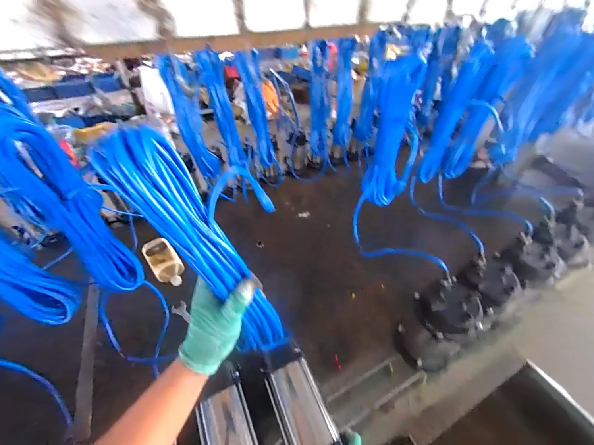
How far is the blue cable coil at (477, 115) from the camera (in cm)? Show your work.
Edges: (522, 37), (451, 178)
Real size ~ 45.3 cm
Size in pixels = sqrt((522 - 451)**2 + (178 - 37)**2) = 158 px
Focal length ~ 250 px
Distance = focal length * real size / size in pixels = 250 * 45.3 / 158 = 71.7 cm
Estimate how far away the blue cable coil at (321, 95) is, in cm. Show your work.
Edges: (324, 40), (324, 165)
Real size ~ 43.0 cm
Size in pixels = 165 - 40 = 125 px
Distance = focal length * real size / size in pixels = 250 * 43.0 / 125 = 86.0 cm
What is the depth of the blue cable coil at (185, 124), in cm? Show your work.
Edges: (161, 55), (213, 178)
Real size ~ 38.2 cm
Size in pixels = sqrt((213 - 161)**2 + (178 - 55)**2) = 134 px
Distance = focal length * real size / size in pixels = 250 * 38.2 / 134 = 71.3 cm
